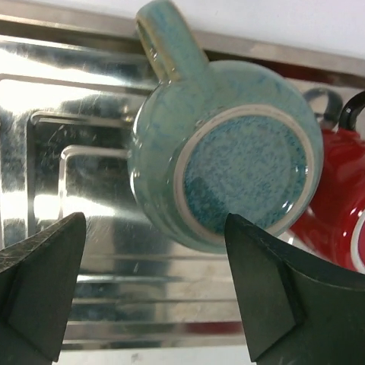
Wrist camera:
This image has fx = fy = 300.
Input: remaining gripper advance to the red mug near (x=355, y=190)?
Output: 2 centimeters.
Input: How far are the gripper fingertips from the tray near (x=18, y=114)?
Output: 12 centimeters.
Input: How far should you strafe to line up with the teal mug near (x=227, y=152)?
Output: Right by 3 centimeters.
